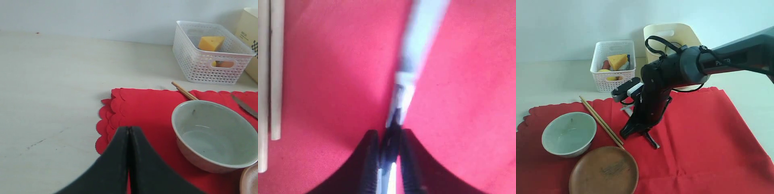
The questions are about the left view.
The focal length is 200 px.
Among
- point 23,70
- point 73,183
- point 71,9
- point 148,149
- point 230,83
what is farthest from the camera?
point 71,9

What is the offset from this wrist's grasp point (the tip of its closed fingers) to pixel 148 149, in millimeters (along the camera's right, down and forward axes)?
(7, -5, -32)

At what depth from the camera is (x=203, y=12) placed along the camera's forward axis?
61.6 centimetres

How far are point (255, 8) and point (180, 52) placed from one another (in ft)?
0.927

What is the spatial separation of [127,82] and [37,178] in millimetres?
271

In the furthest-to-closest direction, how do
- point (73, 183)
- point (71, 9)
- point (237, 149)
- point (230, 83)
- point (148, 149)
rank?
point (71, 9) → point (230, 83) → point (237, 149) → point (148, 149) → point (73, 183)

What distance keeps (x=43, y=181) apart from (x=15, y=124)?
0.403ft

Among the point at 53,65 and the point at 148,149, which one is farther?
the point at 53,65

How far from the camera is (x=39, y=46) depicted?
0.572 m

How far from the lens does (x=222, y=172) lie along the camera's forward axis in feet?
0.903

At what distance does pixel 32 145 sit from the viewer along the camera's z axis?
1.006 feet

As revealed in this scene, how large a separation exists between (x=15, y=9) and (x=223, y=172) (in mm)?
671

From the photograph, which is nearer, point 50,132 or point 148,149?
point 148,149

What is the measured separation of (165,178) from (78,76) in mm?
428

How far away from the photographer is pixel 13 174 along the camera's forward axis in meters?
0.269

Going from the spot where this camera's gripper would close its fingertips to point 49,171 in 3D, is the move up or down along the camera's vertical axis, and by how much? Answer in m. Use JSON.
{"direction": "down", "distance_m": 0.083}

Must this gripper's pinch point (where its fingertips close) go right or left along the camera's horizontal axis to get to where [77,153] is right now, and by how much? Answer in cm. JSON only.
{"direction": "left", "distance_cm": 7.9}

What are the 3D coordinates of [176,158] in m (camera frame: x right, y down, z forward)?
(0.075, 0.109, 0.308)

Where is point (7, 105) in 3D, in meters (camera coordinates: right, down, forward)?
(-0.224, 0.032, 0.370)

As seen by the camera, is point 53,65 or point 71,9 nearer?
point 53,65

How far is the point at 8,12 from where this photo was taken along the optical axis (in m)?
0.604

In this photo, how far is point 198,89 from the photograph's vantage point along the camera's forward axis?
47.8 centimetres

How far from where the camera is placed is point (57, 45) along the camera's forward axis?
590 millimetres

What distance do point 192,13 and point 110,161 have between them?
0.632 m

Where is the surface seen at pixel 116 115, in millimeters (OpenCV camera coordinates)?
(-22, 51, 367)

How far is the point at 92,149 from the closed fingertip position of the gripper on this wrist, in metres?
0.210

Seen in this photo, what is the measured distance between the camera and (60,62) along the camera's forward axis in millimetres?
511
